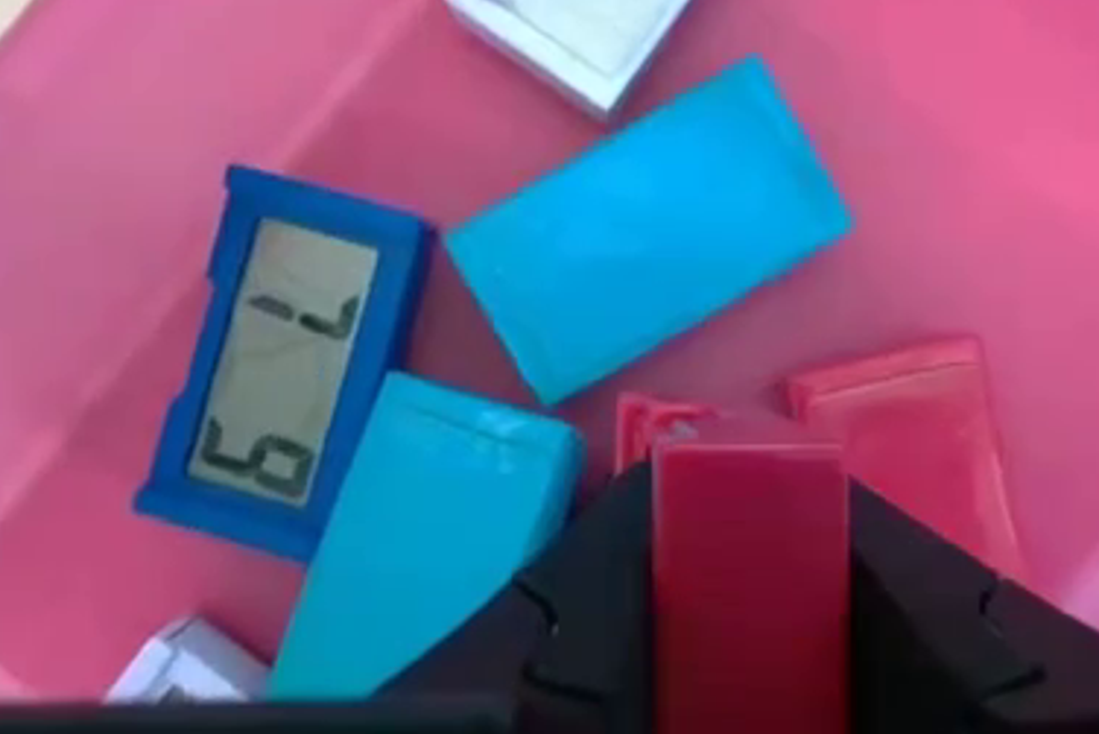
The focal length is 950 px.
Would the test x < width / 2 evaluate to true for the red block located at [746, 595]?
No
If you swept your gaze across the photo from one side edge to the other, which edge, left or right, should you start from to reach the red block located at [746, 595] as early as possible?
Right
